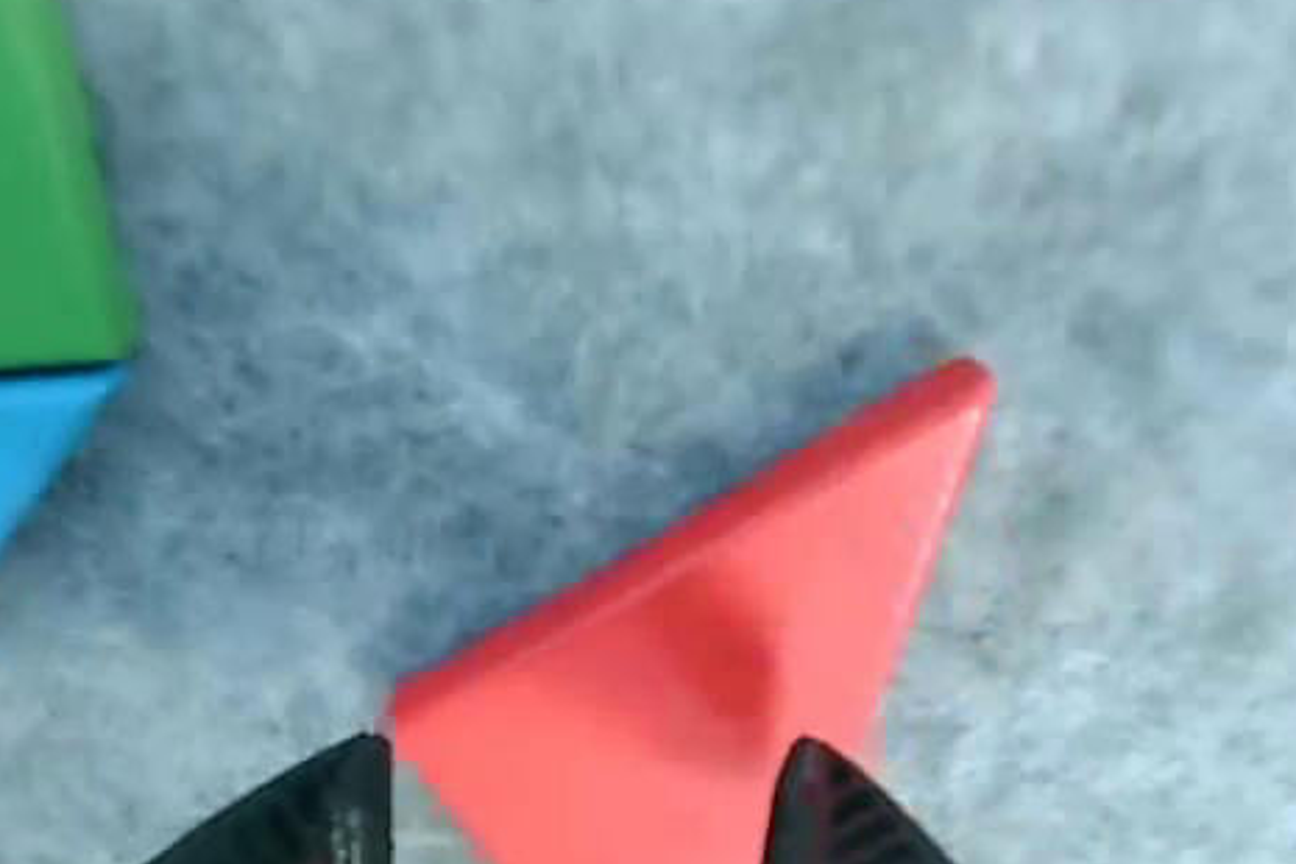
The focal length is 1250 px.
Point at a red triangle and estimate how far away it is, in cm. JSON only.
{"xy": [603, 739], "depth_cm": 13.0}
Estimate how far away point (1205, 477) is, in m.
0.12
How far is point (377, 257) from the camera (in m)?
0.12
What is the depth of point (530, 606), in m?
0.13
